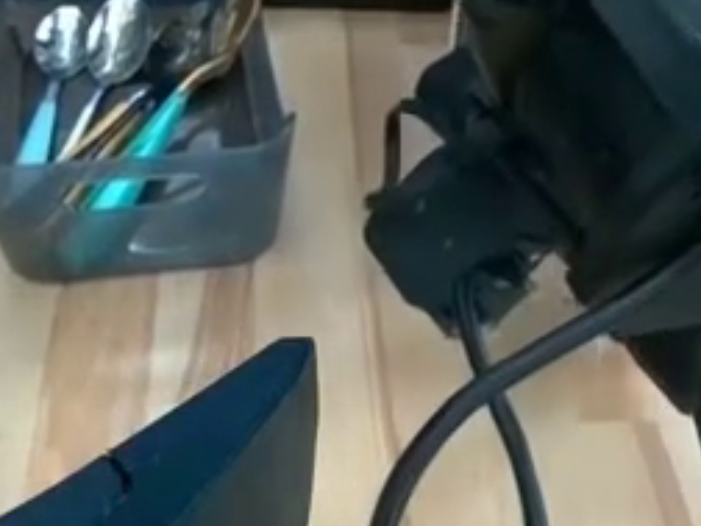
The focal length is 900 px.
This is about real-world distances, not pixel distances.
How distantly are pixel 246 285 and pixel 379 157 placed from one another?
0.111 m

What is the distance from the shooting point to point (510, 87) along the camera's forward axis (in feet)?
0.788

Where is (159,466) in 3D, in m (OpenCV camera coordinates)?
(-0.015, 0.016, 0.075)

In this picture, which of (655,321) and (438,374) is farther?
(438,374)

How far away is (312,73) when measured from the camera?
1.737ft

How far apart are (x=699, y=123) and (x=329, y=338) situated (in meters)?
0.247

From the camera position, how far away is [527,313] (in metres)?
0.426

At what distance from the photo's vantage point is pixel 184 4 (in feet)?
1.727

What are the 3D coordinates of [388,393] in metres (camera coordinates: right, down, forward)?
(0.018, 0.056, 0.396)

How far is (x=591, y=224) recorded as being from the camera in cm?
20.4

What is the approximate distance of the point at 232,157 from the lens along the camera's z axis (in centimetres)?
37.5

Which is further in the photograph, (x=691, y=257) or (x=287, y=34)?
(x=287, y=34)

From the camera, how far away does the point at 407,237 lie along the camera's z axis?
31.6 cm

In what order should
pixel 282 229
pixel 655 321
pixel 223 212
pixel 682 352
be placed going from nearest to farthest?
pixel 655 321 < pixel 682 352 < pixel 223 212 < pixel 282 229

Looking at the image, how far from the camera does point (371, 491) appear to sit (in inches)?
14.44

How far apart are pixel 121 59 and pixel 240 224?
14.9 cm

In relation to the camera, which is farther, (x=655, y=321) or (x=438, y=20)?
(x=438, y=20)

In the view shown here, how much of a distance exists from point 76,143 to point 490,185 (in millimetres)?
254

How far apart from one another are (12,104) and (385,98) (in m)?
0.198

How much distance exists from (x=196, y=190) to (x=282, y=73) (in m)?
0.164

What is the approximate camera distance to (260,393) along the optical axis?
3.58 inches

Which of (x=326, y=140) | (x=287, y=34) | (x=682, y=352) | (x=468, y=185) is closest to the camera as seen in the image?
(x=682, y=352)

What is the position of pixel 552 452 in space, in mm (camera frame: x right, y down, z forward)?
(87, 80, 382)
